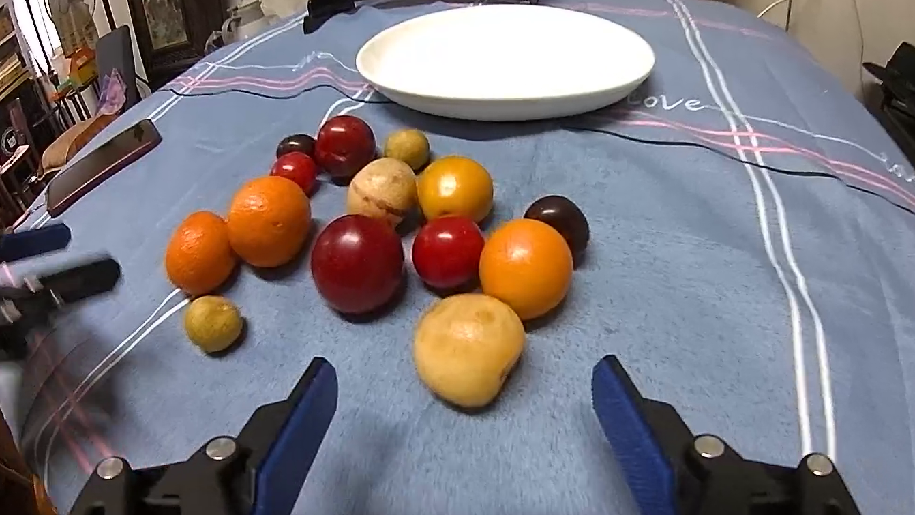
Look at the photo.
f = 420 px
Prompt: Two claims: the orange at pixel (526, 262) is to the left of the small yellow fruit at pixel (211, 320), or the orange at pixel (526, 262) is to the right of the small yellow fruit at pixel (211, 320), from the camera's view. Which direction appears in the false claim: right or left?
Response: left

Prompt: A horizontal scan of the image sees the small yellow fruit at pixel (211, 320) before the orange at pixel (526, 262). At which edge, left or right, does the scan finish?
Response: right

